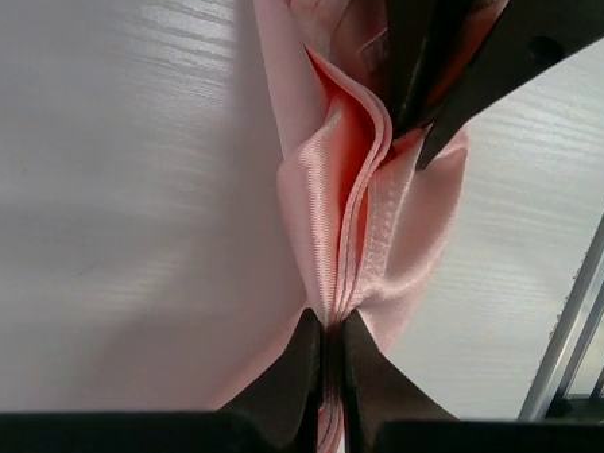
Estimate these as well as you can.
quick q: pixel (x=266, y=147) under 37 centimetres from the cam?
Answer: Yes.
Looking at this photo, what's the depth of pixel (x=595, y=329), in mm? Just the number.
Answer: 269
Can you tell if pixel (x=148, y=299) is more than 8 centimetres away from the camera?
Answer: Yes.
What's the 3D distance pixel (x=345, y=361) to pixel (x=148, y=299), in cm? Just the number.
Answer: 10.0
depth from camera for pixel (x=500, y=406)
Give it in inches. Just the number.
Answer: 10.4
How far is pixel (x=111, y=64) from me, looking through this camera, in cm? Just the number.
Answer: 15.9
